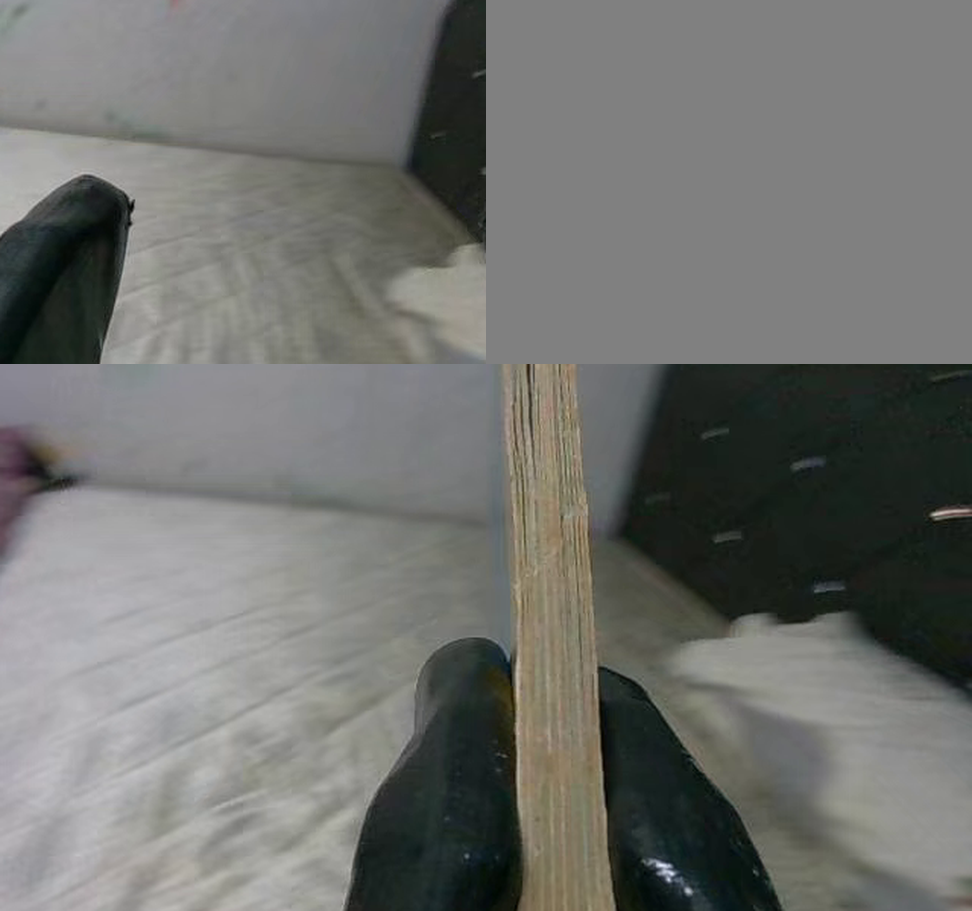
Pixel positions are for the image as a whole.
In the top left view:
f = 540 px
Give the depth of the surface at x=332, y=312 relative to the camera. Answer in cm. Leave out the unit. 87.7
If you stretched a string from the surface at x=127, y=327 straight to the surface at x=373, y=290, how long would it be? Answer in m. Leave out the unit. 0.433
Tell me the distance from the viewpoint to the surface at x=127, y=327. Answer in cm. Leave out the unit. 77.8
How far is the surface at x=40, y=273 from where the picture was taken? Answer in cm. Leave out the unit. 6.7
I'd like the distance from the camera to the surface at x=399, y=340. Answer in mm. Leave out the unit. 814
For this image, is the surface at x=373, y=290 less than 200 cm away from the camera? Yes
